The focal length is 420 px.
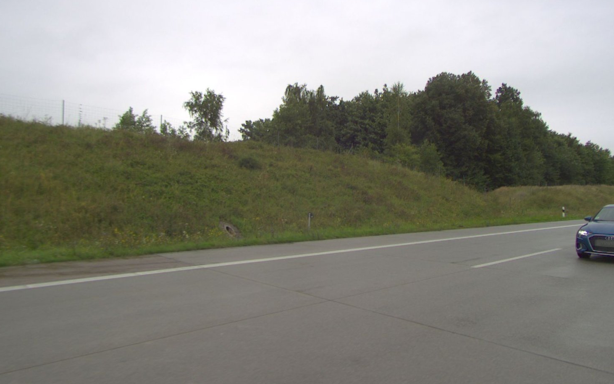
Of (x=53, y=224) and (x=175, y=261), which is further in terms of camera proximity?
(x=53, y=224)

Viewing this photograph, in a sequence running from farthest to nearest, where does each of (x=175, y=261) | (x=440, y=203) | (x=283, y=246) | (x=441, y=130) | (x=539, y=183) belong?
(x=539, y=183) > (x=441, y=130) > (x=440, y=203) > (x=283, y=246) > (x=175, y=261)

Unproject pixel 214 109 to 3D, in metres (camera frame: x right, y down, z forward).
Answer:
(-7.52, -6.45, 33.53)

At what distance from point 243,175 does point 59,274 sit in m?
15.9

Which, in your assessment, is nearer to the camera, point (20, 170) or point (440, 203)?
point (20, 170)

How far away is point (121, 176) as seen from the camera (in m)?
18.0

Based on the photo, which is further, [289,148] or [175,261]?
[289,148]

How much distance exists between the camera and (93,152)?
63.8ft

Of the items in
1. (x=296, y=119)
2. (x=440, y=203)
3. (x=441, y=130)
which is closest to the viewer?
(x=440, y=203)

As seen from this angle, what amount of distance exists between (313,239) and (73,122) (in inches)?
605

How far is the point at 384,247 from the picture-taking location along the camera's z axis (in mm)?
12976

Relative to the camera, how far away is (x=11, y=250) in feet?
37.6

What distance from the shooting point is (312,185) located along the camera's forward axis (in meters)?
25.8

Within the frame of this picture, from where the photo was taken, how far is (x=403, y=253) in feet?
37.4

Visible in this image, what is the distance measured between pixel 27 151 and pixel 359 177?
2107cm

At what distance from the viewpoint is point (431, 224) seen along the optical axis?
22648mm

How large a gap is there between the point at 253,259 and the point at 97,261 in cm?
364

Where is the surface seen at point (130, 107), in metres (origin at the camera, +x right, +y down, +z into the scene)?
(-13.88, -6.42, 32.27)

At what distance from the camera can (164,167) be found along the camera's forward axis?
20.4m

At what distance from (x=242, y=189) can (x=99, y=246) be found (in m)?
11.1

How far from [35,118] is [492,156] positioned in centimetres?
6411

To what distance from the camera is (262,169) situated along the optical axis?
25060 millimetres

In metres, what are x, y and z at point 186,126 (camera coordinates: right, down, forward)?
(-10.49, -5.51, 35.94)
